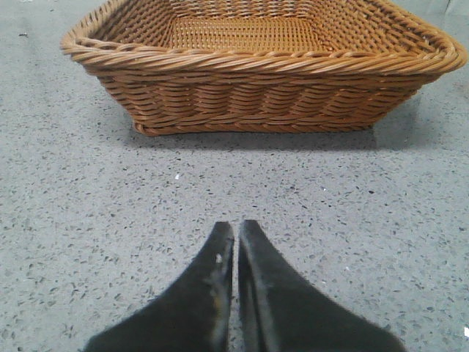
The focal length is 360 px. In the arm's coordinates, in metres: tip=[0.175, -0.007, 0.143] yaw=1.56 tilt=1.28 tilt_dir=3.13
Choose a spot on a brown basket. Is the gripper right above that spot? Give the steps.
Brown basket: pixel (256, 96)
Spot straight below the gripper: (227, 328)
Gap right in the picture: about 0.015 m
Gap up in the picture: about 0.130 m
Picture right, in the arm's axes = (cos(yaw), sin(yaw)) = (cos(1.56), sin(1.56)) = (0.011, 1.000)
Picture up, in the arm's axes = (-sin(yaw), cos(yaw)) = (-1.000, 0.011)
Move = gap right * picture right + gap up * picture up = 0.015 * (0.011, 1.000) + 0.130 * (-1.000, 0.011) = (-0.130, 0.016) m
Goal = tip + move = (0.175, -0.007) + (-0.130, 0.016) = (0.045, 0.009) m
Length of the move = sqrt((-0.130)^2 + 0.016^2) = 0.131 m
Lined up (within 0.02 m)? 0.131 >= 0.02, so no
